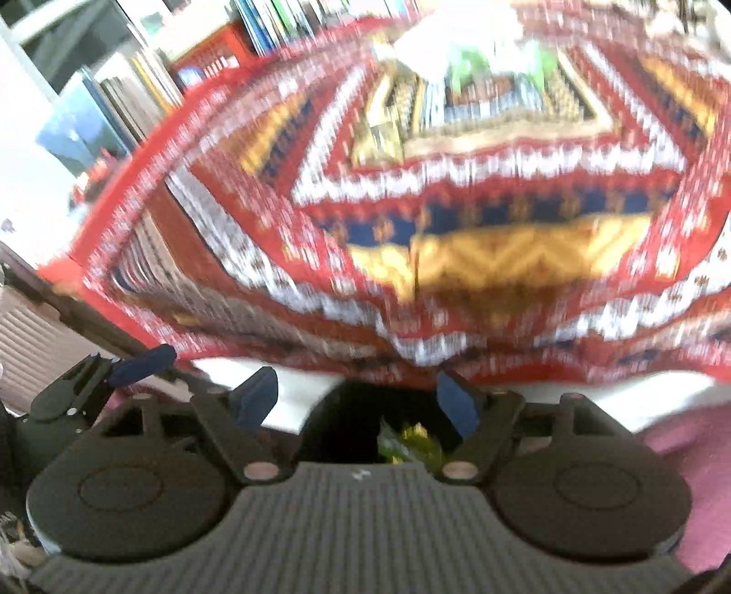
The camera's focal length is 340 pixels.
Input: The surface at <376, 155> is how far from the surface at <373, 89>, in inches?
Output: Best guess: 5.3 inches.
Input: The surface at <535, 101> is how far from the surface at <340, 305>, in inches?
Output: Best guess: 9.3 inches.
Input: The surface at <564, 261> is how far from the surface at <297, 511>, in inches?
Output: Best guess: 6.7 inches.
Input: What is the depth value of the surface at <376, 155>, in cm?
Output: Roughly 25.7 centimeters.
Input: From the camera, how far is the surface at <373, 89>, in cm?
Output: Depth: 32.7 centimeters.
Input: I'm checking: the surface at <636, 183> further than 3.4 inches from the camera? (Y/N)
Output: Y
